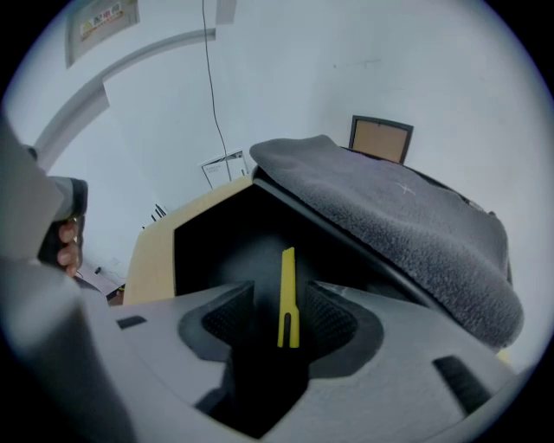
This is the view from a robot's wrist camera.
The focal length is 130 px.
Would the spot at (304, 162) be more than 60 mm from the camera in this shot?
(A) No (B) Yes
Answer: B
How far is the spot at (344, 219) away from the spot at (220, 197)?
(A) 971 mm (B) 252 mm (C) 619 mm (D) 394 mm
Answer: B
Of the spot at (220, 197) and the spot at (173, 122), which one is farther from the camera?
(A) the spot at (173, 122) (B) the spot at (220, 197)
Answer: A
